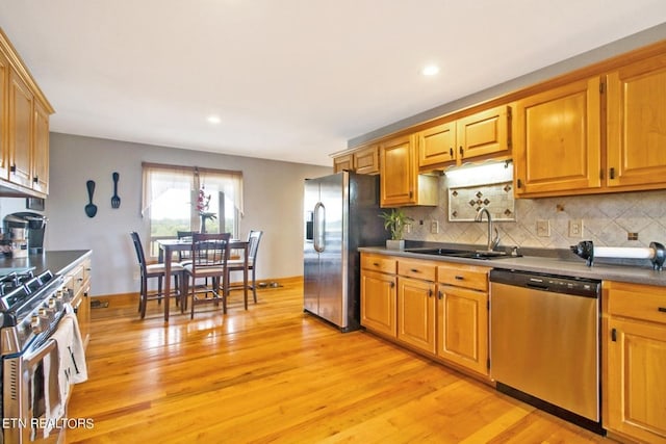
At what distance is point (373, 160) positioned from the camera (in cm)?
382

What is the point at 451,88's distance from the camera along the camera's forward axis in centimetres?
289

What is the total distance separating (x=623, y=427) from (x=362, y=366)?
1588 millimetres

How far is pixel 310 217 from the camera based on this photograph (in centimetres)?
407

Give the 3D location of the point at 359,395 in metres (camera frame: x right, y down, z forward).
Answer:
(0.18, 1.17, 2.19)

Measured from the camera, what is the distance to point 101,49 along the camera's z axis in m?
2.28

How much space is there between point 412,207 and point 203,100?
247cm

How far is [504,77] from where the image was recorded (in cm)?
267

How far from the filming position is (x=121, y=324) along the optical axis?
12.2 feet

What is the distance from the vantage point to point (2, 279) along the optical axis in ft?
5.09

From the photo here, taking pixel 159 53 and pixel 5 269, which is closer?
pixel 5 269

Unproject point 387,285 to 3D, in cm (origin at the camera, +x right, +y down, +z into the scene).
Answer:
(53, 62, 317)

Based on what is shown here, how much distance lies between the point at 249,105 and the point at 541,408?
3470 mm

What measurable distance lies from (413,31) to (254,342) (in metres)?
2.91

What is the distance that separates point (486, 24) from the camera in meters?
1.98

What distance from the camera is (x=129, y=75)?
2678mm

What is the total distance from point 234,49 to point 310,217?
2167mm

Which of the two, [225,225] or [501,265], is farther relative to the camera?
[225,225]

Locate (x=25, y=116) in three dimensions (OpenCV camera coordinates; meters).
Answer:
(-2.26, -0.77, 2.39)

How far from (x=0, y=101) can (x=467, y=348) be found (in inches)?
136

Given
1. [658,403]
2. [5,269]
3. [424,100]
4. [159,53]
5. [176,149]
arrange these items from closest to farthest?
[658,403] < [5,269] < [159,53] < [424,100] < [176,149]

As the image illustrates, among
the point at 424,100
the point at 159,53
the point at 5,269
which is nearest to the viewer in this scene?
the point at 5,269

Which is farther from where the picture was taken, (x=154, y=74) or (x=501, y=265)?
(x=154, y=74)
